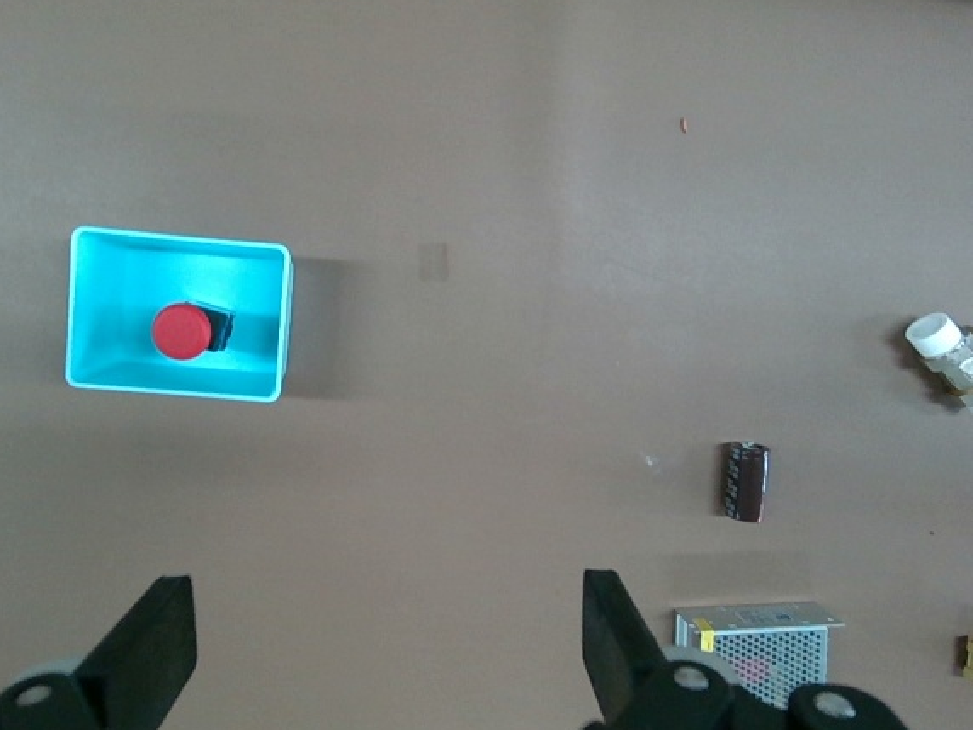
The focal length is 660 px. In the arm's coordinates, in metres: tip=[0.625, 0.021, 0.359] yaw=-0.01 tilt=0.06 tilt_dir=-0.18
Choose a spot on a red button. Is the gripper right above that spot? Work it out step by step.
Red button: pixel (181, 324)
Spot straight below the gripper: (393, 372)
Gap right in the image ≈ -0.139 m
Gap up in the image ≈ 0.048 m
Image right, in the arm's axes = (cos(yaw), sin(yaw)) = (cos(-0.01), sin(-0.01)) = (1.000, -0.010)
Image up, in the arm's axes = (-sin(yaw), cos(yaw)) = (0.010, 1.000)
Move = gap right × image right + gap up × image up = -0.139 × (1.000, -0.010) + 0.048 × (0.010, 1.000) = (-0.139, 0.049) m
New position = tip + move = (0.625, 0.021) + (-0.139, 0.049) = (0.486, 0.070) m
Distance to move = √((-0.139)² + 0.049²) = 0.147 m
Lined up (within 0.02 m)? 0.147 ≥ 0.02, so no
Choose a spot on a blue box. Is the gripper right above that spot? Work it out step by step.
Blue box: pixel (128, 273)
Spot straight below the gripper: (393, 372)
Gap right in the image ≈ -0.202 m
Gap up in the image ≈ 0.083 m
Image right, in the arm's axes = (cos(yaw), sin(yaw)) = (cos(-0.01), sin(-0.01)) = (1.000, -0.010)
Image up, in the arm's axes = (-sin(yaw), cos(yaw)) = (0.010, 1.000)
Move = gap right × image right + gap up × image up = -0.202 × (1.000, -0.010) + 0.083 × (0.010, 1.000) = (-0.201, 0.085) m
New position = tip + move = (0.625, 0.021) + (-0.201, 0.085) = (0.424, 0.106) m
Distance to move = √((-0.201)² + 0.085²) = 0.218 m
Lined up (within 0.02 m)? 0.218 ≥ 0.02, so no
